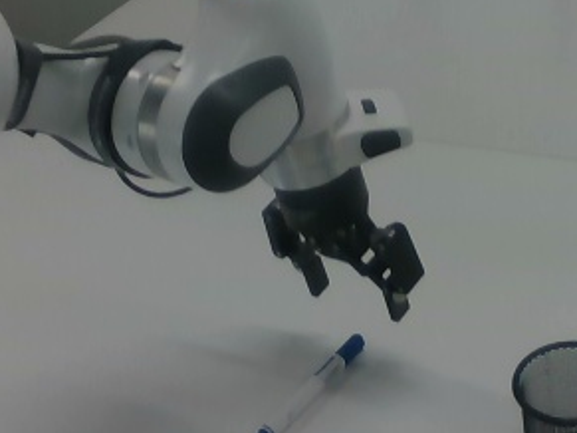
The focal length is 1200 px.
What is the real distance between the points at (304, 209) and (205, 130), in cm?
17.0
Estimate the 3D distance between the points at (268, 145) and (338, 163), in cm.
10.1
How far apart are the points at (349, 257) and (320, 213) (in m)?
0.06
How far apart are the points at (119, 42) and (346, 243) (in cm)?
25.4
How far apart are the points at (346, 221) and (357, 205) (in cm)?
1.7
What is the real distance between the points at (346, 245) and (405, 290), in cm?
6.3
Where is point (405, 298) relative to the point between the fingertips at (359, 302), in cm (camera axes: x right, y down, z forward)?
4.1, -0.7, -4.5
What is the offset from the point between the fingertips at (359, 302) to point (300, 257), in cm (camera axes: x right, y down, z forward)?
-5.2, -4.3, -2.6
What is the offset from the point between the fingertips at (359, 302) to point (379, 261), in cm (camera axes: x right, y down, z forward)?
1.8, -4.1, -6.1
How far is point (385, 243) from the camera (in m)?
0.99
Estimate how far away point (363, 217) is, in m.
1.00
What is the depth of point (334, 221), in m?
0.99
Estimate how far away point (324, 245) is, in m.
1.04
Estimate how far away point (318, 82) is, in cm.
91.4
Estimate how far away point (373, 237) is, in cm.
100.4
